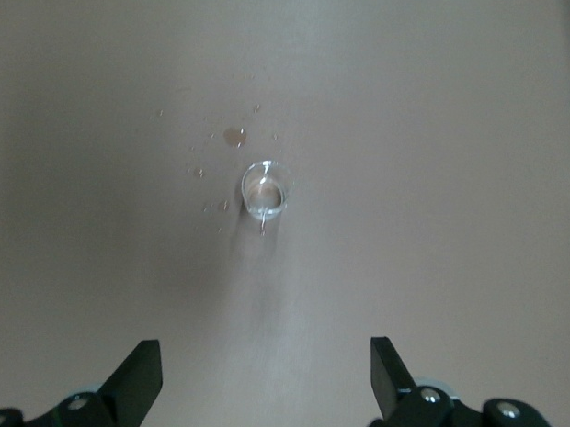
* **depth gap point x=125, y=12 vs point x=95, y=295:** 2.2in
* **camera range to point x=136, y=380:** 5.0in
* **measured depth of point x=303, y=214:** 15.6in
